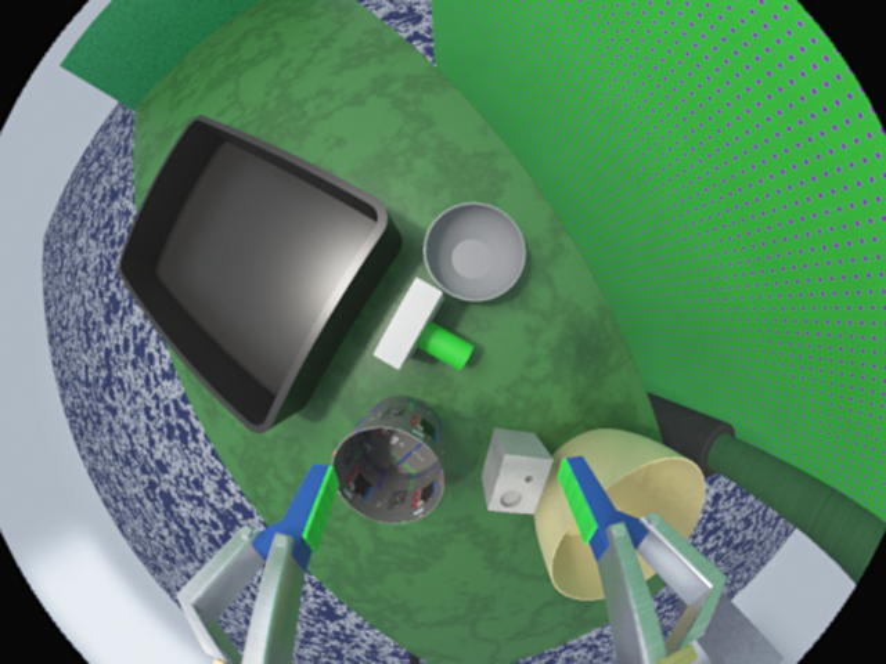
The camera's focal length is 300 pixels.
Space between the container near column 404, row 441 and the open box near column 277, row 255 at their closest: 6.5 centimetres
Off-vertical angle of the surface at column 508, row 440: 0 deg
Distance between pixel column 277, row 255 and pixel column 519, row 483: 35.5 centimetres
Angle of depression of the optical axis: 87 deg
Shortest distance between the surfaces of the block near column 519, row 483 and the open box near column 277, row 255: 19.1 centimetres
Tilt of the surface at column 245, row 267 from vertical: 90 deg
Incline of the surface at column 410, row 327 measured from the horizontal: 1 deg
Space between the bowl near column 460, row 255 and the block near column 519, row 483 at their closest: 13.7 centimetres
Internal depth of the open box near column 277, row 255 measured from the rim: 7.3 centimetres
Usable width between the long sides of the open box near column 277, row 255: 23.3 centimetres
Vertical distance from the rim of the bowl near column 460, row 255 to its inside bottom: 4.1 centimetres
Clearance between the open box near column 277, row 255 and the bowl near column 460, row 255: 2.9 centimetres
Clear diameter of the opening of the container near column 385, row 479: 9.2 centimetres
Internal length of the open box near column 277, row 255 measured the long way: 34.1 centimetres
